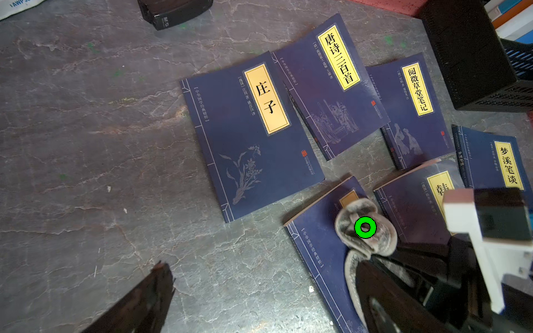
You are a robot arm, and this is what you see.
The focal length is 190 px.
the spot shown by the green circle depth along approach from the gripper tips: 0.11 m
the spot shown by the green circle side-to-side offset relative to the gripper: right: 0.12 m
